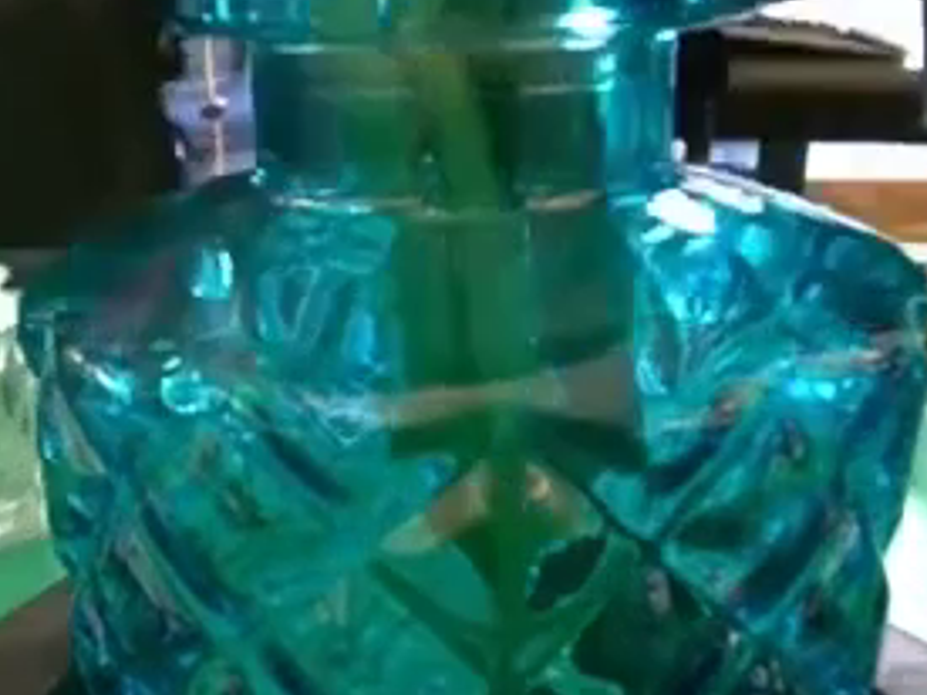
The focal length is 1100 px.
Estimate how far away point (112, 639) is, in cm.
7.0
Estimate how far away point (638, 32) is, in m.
0.06
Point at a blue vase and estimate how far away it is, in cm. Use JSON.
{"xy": [483, 376], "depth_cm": 5.9}
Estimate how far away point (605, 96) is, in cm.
6.3
